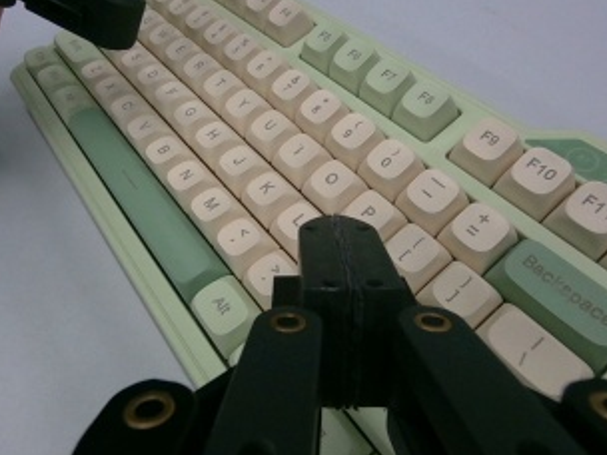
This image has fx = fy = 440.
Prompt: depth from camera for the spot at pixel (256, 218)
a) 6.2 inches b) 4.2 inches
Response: a)

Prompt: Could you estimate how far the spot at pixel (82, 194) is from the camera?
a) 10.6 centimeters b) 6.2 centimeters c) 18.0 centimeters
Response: c)

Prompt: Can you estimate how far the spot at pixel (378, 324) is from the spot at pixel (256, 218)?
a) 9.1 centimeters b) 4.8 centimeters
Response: a)

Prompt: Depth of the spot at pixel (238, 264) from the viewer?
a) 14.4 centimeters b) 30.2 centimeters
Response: a)

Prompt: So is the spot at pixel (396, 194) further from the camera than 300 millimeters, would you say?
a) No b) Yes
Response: a)

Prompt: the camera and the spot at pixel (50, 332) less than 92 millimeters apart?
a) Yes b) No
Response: b)

